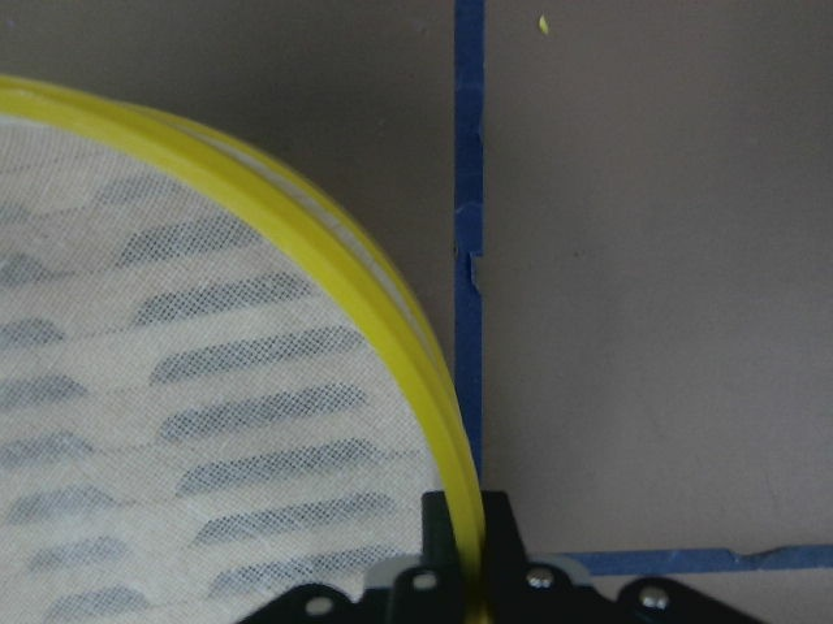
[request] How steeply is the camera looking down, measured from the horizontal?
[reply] roughly 82 deg
